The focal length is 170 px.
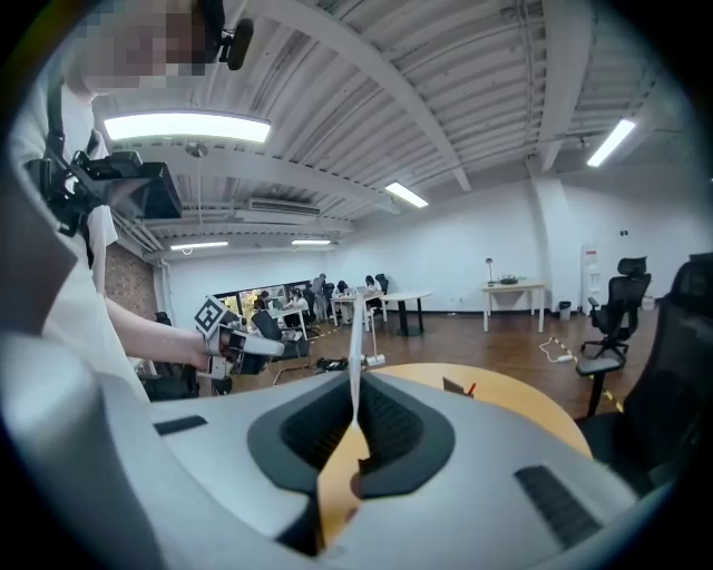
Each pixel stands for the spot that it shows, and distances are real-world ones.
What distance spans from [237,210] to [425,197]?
4.02 meters

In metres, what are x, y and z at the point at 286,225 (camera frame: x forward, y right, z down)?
(3.889, -1.685, -1.463)

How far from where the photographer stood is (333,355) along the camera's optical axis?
9.165 feet

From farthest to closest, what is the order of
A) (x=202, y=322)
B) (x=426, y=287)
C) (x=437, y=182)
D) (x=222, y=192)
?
(x=426, y=287)
(x=437, y=182)
(x=222, y=192)
(x=202, y=322)

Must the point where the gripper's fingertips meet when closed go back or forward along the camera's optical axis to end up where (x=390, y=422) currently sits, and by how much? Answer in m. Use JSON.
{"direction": "back", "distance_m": 0.020}

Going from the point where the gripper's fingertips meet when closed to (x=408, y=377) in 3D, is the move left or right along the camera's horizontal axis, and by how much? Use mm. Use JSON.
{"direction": "right", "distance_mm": 267}

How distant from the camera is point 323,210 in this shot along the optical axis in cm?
414.5

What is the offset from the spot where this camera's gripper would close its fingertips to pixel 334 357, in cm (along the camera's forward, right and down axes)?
(258.7, -32.8, 119.9)

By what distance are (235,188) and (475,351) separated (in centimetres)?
450.5

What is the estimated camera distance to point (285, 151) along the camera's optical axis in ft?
5.91

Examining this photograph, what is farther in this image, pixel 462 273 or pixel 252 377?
pixel 462 273

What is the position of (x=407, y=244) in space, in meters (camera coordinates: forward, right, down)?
(4.208, 1.374, -1.039)

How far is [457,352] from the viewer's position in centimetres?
206.5

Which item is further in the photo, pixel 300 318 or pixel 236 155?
pixel 300 318

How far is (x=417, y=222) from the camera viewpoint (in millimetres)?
3900

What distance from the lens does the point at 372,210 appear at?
467.0cm

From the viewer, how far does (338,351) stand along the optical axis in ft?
9.69

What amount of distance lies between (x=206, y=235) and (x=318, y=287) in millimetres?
3703

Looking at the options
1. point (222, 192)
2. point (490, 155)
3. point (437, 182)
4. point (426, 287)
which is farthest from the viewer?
point (426, 287)

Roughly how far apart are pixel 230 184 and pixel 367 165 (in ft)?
7.44

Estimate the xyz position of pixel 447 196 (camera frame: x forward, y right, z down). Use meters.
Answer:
(3.260, 2.095, -1.984)

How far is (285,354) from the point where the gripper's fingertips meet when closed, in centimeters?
218.8

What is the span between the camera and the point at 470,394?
40.3 cm

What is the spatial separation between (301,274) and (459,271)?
16.316ft

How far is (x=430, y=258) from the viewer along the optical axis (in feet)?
12.57

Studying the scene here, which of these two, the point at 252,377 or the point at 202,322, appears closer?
the point at 202,322

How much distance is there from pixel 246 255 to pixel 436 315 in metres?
5.74
